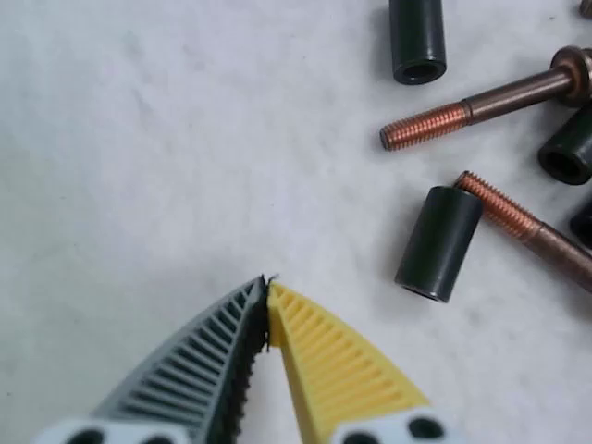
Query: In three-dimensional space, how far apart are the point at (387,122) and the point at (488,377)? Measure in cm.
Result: 9.9
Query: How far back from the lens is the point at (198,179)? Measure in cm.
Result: 16.0
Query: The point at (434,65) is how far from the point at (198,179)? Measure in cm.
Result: 9.7
